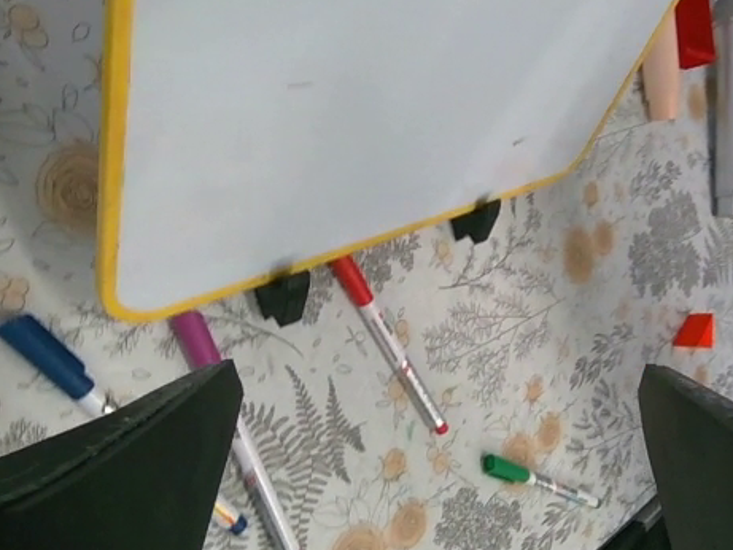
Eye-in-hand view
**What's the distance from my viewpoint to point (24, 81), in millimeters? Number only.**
293

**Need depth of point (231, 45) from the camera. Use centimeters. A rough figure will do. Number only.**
22

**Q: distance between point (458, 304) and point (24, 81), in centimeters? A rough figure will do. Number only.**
27

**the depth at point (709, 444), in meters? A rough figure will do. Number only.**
0.10

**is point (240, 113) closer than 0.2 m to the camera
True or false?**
False.

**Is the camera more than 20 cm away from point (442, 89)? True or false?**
True.

